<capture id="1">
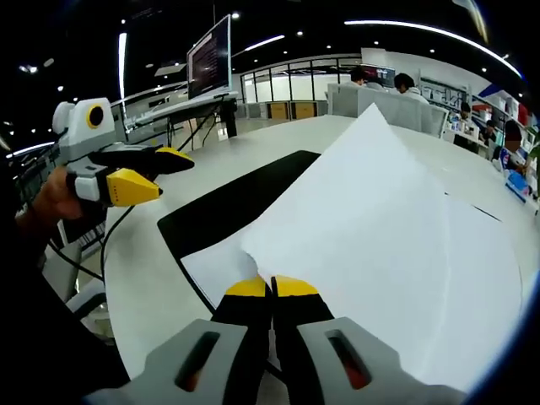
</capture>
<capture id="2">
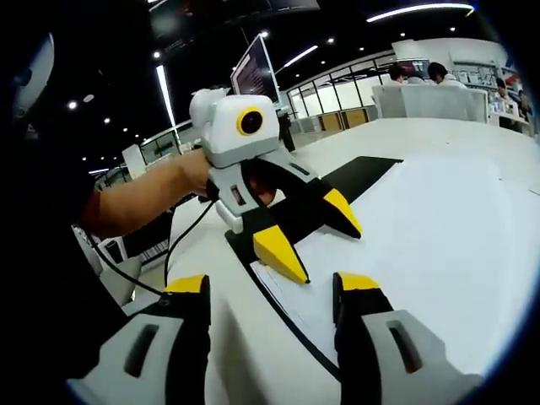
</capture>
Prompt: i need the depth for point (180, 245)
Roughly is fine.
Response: About 25 cm.

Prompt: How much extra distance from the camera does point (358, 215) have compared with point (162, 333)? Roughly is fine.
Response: by 13 cm

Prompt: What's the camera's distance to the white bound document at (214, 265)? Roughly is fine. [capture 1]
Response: It's 14 cm away.

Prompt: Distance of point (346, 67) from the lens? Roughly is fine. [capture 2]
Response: Roughly 406 cm.

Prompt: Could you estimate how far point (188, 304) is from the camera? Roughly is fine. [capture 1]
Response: 11 cm or so.

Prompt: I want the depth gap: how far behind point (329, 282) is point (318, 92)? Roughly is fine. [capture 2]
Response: Around 494 cm deeper.

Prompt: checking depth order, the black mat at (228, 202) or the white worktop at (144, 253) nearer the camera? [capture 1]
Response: The white worktop is closer.

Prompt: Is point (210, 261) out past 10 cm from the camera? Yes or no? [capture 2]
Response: yes

